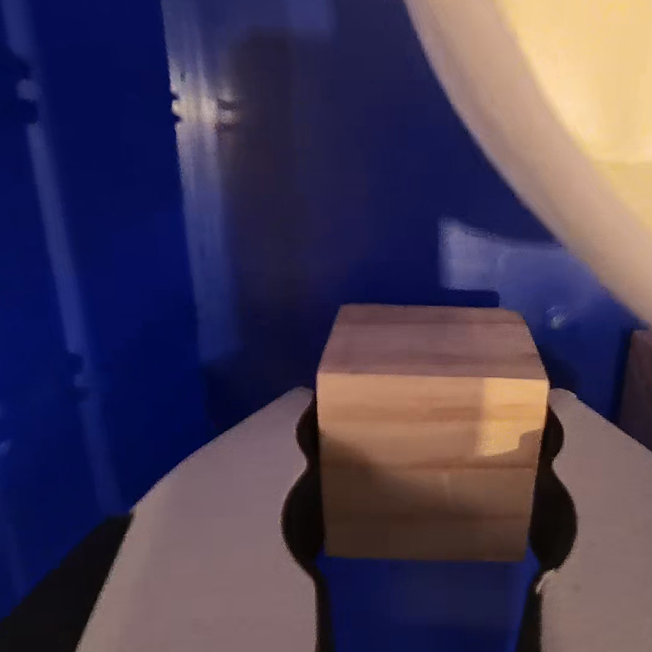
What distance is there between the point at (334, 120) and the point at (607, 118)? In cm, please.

6.2 cm

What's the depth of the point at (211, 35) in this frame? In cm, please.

16.2 cm

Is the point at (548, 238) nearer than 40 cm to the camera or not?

yes

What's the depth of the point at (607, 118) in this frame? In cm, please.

12.4 cm

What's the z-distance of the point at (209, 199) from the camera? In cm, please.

17.1 cm

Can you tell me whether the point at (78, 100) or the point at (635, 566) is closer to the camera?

the point at (635, 566)

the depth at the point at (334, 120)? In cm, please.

16.2 cm

